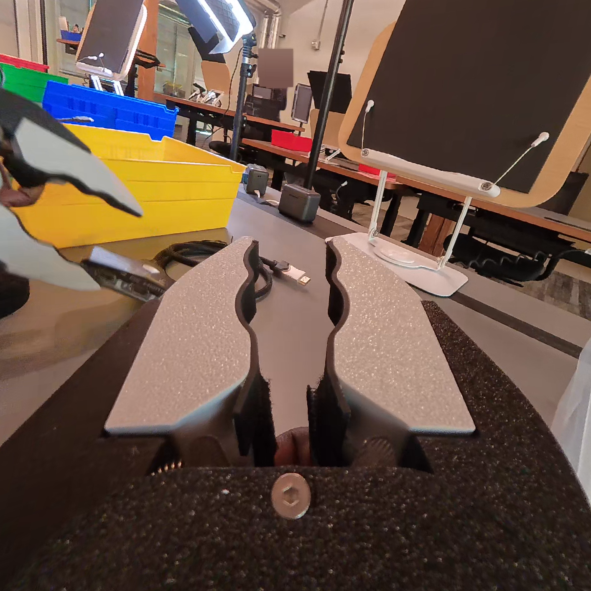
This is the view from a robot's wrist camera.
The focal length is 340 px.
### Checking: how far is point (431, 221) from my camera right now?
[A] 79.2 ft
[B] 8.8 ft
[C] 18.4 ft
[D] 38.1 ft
[B]

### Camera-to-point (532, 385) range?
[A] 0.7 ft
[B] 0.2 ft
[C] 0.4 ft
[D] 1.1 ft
[D]

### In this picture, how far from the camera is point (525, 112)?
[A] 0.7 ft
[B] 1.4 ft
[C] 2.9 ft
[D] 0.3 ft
[B]

